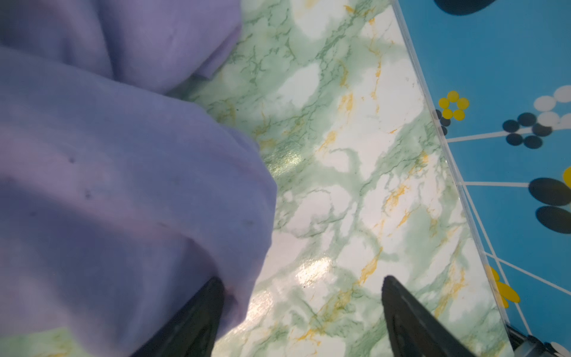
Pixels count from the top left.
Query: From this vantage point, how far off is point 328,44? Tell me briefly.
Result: 164 mm or so.
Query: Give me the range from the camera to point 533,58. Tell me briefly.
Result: Roughly 160 mm from the viewpoint.
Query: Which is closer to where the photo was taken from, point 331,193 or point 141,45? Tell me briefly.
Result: Point 141,45, it seems.
